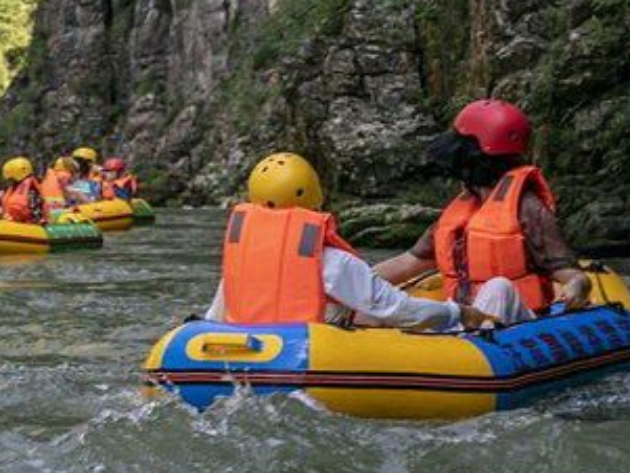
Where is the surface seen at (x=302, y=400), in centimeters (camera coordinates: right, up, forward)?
(-5, -63, 549)

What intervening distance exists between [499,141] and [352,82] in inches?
517

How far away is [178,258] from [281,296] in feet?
31.6

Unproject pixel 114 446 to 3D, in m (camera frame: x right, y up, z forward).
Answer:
(-0.71, -0.75, 5.07)

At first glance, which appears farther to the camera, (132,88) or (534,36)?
(132,88)

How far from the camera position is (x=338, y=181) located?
18763 mm

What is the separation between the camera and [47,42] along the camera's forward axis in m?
43.6

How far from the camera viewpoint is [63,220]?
17.0 m

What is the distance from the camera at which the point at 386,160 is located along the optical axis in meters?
18.4

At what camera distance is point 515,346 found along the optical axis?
5973mm

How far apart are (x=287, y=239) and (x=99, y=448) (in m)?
1.20

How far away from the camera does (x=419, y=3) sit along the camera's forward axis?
19757 mm

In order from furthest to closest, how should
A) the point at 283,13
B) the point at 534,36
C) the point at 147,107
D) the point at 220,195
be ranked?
the point at 147,107, the point at 220,195, the point at 283,13, the point at 534,36

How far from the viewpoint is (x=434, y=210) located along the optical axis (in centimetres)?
1713

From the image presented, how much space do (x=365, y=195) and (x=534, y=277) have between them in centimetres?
1167

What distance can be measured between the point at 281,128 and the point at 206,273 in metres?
13.9

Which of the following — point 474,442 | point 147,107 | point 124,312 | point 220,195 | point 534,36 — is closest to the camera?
point 474,442

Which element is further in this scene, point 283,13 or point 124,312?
point 283,13

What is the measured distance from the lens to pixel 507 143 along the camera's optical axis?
6.56 meters

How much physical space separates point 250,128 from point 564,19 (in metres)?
14.6

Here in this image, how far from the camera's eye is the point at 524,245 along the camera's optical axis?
6.56m

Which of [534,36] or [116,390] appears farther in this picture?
[534,36]

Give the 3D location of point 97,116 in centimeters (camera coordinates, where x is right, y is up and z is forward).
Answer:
(-620, 343, 4086)
